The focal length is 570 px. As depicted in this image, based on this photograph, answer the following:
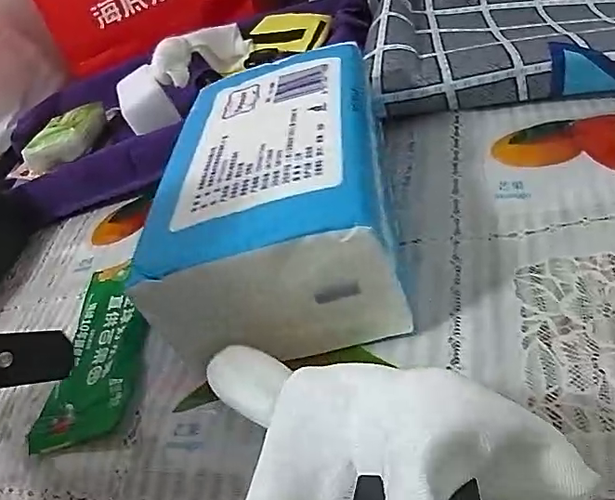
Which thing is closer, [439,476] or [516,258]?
[439,476]

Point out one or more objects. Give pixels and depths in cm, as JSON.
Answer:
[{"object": "white cloth", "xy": [405, 441], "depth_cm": 11.4}]

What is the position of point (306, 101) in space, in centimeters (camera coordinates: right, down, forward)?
(-0.2, -6.4, 24.2)

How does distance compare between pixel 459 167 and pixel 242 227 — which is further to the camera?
pixel 459 167

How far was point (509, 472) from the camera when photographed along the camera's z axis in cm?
11.2

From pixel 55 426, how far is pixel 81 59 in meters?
0.470

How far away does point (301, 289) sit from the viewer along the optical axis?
0.189 meters

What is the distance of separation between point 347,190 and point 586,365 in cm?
9.6

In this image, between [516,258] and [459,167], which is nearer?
[516,258]

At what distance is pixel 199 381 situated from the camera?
221 millimetres

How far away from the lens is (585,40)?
28.4 cm

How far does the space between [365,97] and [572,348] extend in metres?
0.137

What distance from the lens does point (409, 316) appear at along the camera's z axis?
19.7 cm

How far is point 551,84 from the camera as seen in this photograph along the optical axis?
0.938ft

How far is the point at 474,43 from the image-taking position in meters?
0.329

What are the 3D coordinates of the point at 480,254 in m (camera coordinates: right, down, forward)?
(0.068, 0.001, 0.220)

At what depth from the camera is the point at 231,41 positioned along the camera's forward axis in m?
0.411

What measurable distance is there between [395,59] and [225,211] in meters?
0.171
